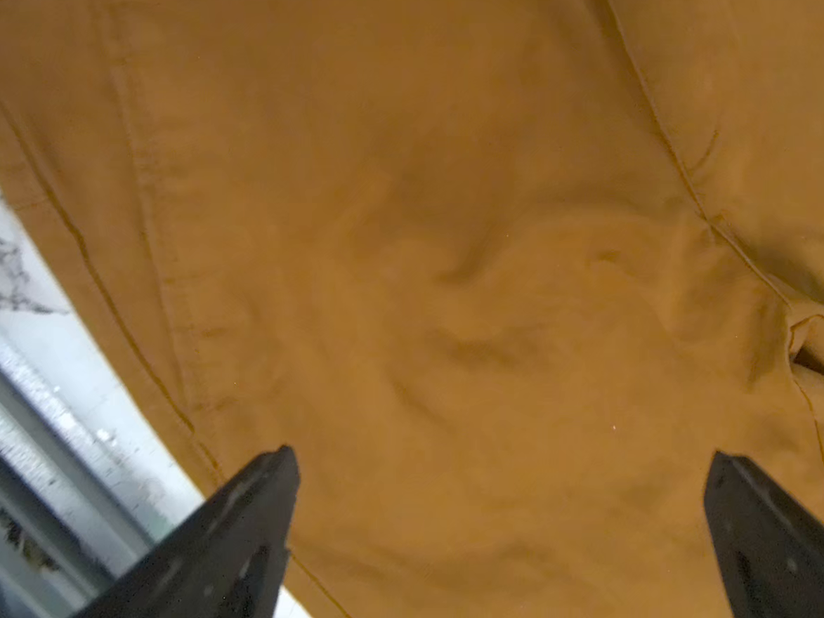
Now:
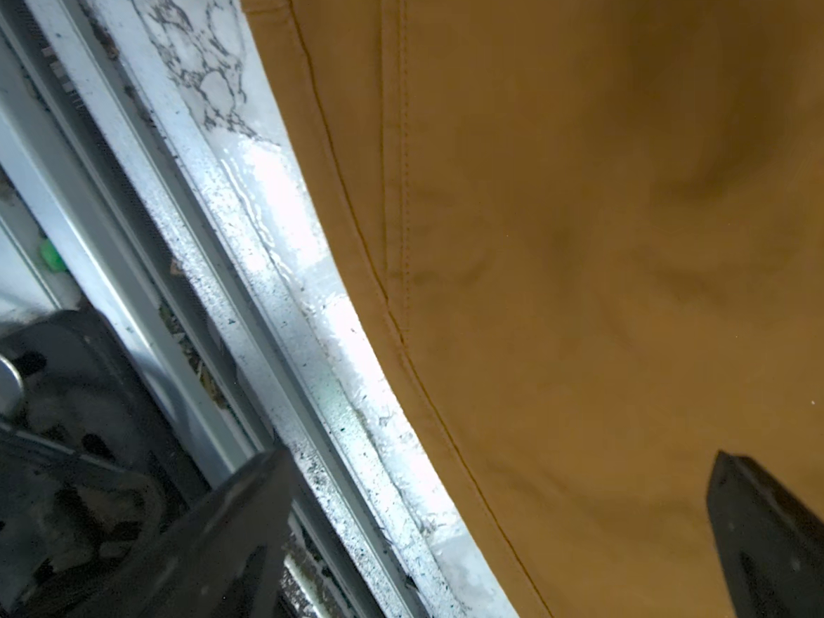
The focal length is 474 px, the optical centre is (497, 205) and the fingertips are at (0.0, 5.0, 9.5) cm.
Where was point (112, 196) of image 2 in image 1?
out of view
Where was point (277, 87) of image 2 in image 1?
[52, 266]
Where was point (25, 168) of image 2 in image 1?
out of view
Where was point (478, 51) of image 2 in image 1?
[234, 205]
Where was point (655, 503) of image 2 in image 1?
[492, 553]
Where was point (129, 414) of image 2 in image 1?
out of view
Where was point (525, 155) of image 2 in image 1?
[298, 280]
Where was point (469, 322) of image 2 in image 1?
[278, 433]
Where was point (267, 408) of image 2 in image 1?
[103, 558]
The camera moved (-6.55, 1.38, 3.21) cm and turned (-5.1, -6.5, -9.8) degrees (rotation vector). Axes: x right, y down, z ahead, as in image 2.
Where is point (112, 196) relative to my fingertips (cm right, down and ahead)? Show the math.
Same point in image 1: out of view, so can't triangulate
Estimated depth ≈ 16.7 cm
Right of the camera = (x − centre x) × depth ÷ focal length = (112 − 497) × 16.7 ÷ 474 = -13.6 cm
Down from the camera = (y − centre y) × depth ÷ focal length = (196 − 205) × 16.7 ÷ 474 = -0.3 cm
From the fingertips = (right, down, depth) − fingertips = (-13.6, -0.3, 16.7) − (0.0, 5.0, 9.5) = (-13.6, -5.3, 7.2) cm
If I closed now, would that point be between the fingertips? no
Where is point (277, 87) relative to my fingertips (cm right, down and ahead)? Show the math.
Same point in image 1: (52, 266)
Lens distortion: small
With the camera's turn undone = (52, 266) rotated by (5.1, 6.5, 9.8) degrees = (144, 155)
Disparity in x = 144 − 277 = -133 px
Pixels from centre = 144 − 497 = -353 px
Depth = (focal length × move right − pixels from centre × move ahead) ÷ disparity = (474 × (-6.55) − (-353) × 3.21) ÷ (-133) = (-3104.7 − (-1133.13)) ÷ (-133) = -1971.57 ÷ (-133) = 14.8 cm
Right of the camera ≈ -6.9 cm
Down from the camera ≈ -3.5 cm
From the fingertips = (right, down, depth) − fingertips = (-6.9, -3.5, 14.8) − (0.0, 5.0, 9.5) = (-6.9, -8.5, 5.3) cm
If I closed now, would that point be between the fingertips? no
